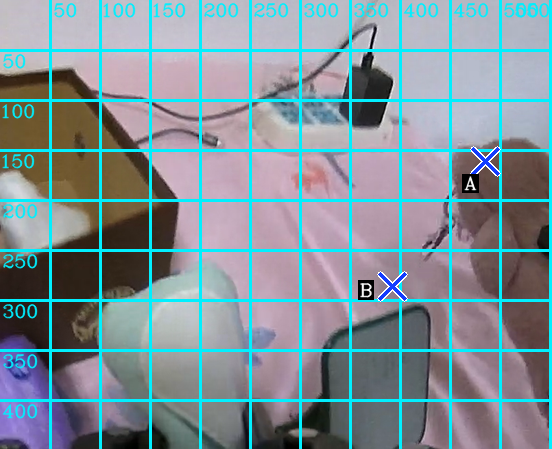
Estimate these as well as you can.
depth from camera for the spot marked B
43.6 cm.

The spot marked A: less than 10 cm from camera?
No.

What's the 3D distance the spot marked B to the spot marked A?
20.9 cm.

